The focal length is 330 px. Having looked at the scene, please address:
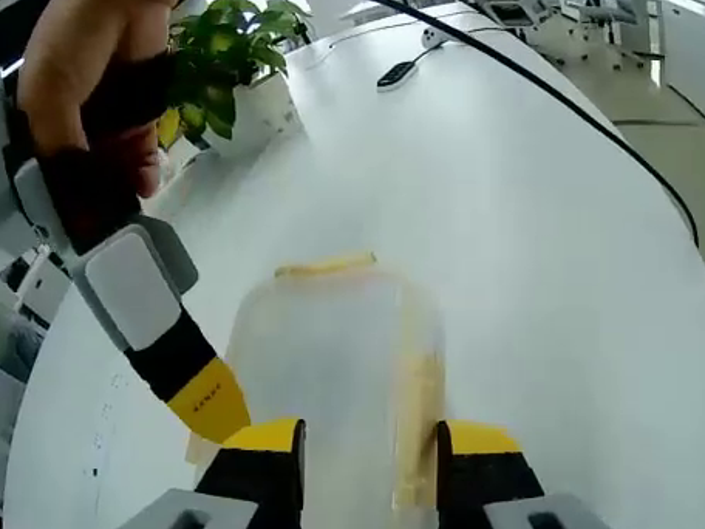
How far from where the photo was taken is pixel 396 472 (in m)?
0.161

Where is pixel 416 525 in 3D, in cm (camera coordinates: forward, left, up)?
(13.5, -3.3, -14.3)

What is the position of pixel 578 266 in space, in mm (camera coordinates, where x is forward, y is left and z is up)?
(193, -161, -1)

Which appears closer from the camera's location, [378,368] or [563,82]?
[378,368]

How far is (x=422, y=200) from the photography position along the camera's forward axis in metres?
0.301

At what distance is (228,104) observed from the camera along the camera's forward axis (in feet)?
1.496

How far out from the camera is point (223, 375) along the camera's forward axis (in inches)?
4.24

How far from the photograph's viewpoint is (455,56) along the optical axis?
56.1 cm

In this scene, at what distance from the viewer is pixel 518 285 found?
206 millimetres

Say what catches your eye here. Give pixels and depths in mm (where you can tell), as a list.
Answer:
- clear container (331, 398)
- white table (548, 228): 224 mm

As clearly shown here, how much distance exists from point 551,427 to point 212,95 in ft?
1.875

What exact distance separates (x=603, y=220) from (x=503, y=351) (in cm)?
14.3

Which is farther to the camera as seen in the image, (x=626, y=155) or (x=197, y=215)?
(x=197, y=215)

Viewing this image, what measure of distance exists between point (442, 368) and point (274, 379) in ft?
0.418

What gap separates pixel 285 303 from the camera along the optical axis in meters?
0.285

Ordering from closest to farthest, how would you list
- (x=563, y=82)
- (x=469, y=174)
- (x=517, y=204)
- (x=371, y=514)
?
(x=371, y=514), (x=517, y=204), (x=469, y=174), (x=563, y=82)

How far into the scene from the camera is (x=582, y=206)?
22.1 centimetres

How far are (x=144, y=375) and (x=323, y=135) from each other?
18.74 inches
